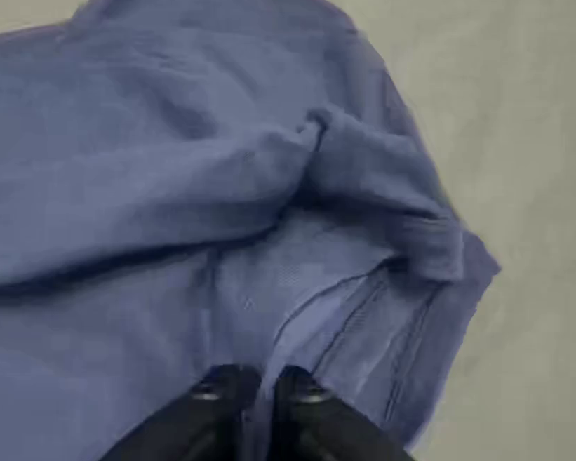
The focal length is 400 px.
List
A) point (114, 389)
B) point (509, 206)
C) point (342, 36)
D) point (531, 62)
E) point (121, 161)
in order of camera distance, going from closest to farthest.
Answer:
point (114, 389) < point (121, 161) < point (509, 206) < point (342, 36) < point (531, 62)

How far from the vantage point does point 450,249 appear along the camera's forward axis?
5.11 inches

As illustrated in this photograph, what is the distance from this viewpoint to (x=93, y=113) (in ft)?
0.563

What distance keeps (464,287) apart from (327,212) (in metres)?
0.056

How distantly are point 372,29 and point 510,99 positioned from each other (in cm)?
10.2

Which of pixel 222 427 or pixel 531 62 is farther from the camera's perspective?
pixel 531 62

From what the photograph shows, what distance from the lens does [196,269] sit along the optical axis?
131 millimetres

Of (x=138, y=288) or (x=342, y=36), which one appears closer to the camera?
(x=138, y=288)

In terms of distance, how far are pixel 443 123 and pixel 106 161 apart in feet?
0.536

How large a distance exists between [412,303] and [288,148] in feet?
0.223

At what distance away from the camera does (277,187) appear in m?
0.134

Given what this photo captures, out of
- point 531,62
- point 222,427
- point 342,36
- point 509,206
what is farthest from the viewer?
point 531,62

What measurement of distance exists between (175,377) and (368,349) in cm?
6.1

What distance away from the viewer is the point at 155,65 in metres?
0.181

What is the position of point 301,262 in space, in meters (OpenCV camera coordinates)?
(0.005, 0.011, 0.134)

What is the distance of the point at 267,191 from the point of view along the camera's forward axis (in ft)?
0.437

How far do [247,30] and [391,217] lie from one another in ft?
0.448

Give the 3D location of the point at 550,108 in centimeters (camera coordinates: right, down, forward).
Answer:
(16.7, -7.3, 21.0)

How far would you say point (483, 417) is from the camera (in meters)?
0.121

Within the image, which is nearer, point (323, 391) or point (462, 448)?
point (323, 391)

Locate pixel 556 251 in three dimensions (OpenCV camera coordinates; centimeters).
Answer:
(12.2, 1.2, 15.7)

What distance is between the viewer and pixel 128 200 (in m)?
0.125

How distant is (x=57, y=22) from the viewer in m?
0.258
